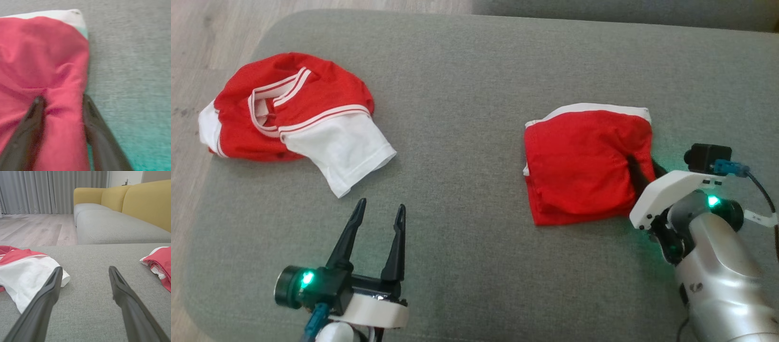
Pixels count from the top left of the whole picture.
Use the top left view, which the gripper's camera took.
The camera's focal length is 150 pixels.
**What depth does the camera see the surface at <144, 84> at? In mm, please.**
From the lens, the surface at <144, 84> is about 104 millimeters away.

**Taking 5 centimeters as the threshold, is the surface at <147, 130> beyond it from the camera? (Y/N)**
Y.

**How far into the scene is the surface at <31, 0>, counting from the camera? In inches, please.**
Measured from the camera, the surface at <31, 0> is 7.5 inches away.

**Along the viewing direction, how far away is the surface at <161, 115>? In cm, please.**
Looking through the camera, the surface at <161, 115> is about 9.4 centimeters away.

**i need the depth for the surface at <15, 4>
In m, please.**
Looking through the camera, the surface at <15, 4> is about 0.196 meters away.

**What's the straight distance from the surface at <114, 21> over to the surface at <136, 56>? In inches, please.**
The vector from the surface at <114, 21> to the surface at <136, 56> has a length of 1.7 inches.

